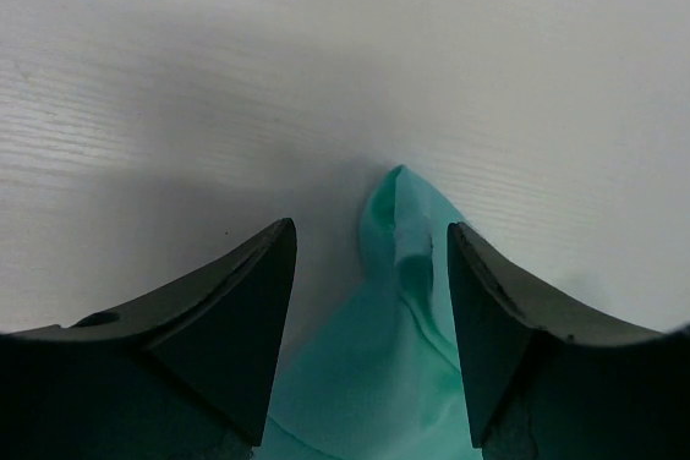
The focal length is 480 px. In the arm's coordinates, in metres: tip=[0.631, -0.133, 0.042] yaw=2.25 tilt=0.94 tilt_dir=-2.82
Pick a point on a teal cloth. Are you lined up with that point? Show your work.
Teal cloth: pixel (404, 242)
Spot straight below the gripper: (352, 222)
Offset right in the picture ≈ 0.013 m
Offset up in the picture ≈ -0.006 m
Picture right, in the arm's axes = (cos(yaw), sin(yaw)) = (cos(2.25), sin(2.25)) = (-0.628, 0.778)
Picture up, in the arm's axes = (-sin(yaw), cos(yaw)) = (-0.778, -0.628)
Move = offset right × picture right + offset up × picture up = 0.013 × (-0.628, 0.778) + (-0.006) × (-0.778, -0.628) = (-0.003, 0.014) m
New position = tip + move = (0.631, -0.133) + (-0.003, 0.014) = (0.628, -0.119) m
Distance to move = √((-0.003)² + 0.014²) = 0.014 m
Lined up (within 0.02 m)? 0.014 < 0.02, so yes
